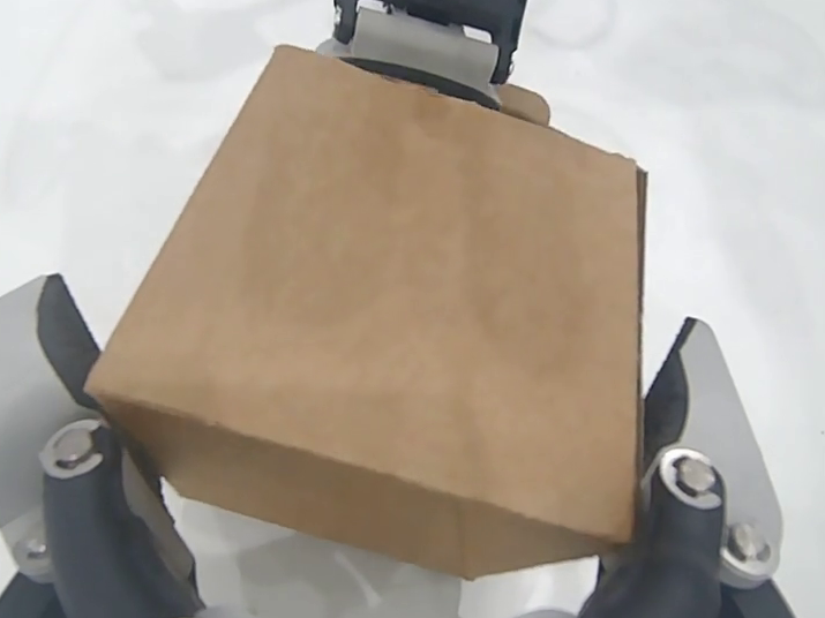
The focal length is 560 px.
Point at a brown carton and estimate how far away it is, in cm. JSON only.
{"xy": [382, 331], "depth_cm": 8.7}
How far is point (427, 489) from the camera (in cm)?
7.8
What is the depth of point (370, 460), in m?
0.08
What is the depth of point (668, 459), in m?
0.08
